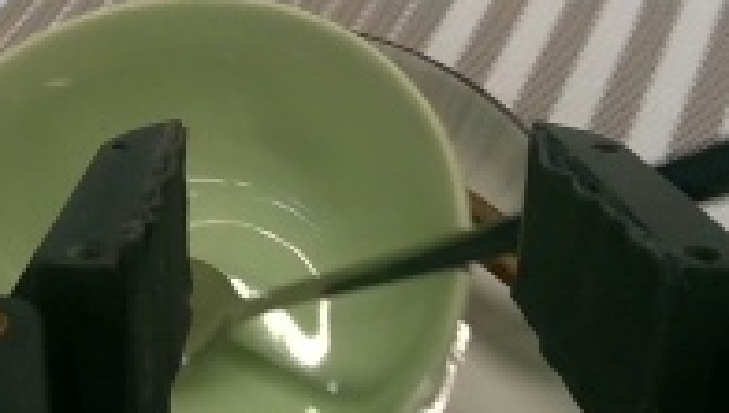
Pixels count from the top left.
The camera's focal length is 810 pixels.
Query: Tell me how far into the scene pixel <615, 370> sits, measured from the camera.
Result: around 0.083 metres
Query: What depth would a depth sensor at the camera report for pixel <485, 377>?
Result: around 0.202 metres
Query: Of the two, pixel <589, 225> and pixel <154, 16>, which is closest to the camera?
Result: pixel <589, 225>
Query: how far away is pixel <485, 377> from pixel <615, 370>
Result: around 0.123 metres
